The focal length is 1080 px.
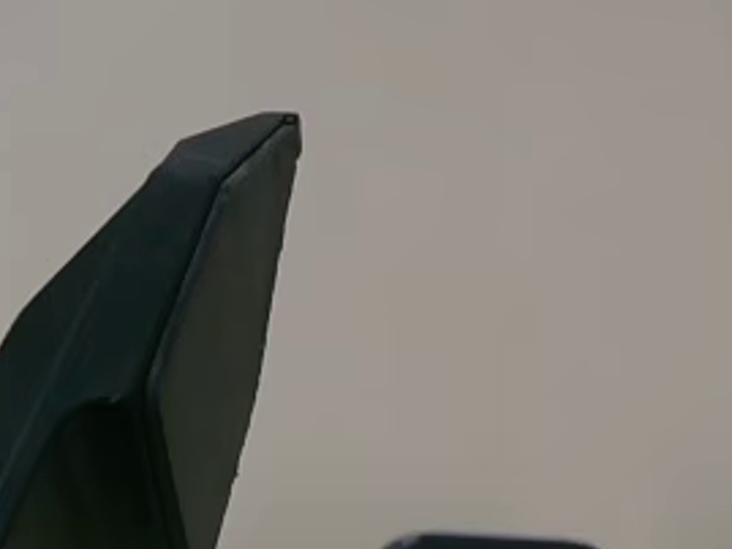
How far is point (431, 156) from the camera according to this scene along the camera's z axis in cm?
29.5

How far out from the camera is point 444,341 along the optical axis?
0.779 ft

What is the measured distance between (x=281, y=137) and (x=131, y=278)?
3.2 cm

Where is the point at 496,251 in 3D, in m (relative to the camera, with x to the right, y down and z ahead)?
(0.032, -0.006, 0.259)

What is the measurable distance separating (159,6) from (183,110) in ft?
0.260

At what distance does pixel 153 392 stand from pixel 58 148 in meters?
0.250

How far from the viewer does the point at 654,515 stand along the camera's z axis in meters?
0.194

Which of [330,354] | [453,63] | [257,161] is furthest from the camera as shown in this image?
[453,63]

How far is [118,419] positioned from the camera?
83mm

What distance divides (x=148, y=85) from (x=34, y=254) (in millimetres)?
84

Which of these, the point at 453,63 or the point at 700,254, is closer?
the point at 700,254

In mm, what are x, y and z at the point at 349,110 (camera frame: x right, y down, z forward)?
(-5, -49, 320)

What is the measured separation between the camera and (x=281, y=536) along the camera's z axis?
204 millimetres

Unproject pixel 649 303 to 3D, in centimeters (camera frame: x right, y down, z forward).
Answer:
(6.3, 0.7, 23.7)

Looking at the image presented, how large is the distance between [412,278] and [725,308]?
72 mm

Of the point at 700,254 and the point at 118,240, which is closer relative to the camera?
the point at 118,240

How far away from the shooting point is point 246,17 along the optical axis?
376 mm

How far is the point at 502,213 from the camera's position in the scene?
0.271 meters

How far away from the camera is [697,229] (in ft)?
0.836

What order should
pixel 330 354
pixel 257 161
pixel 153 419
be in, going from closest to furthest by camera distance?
pixel 153 419, pixel 257 161, pixel 330 354

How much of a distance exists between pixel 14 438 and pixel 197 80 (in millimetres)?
273

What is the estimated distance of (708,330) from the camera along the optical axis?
0.228m

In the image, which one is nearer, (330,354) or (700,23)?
(330,354)
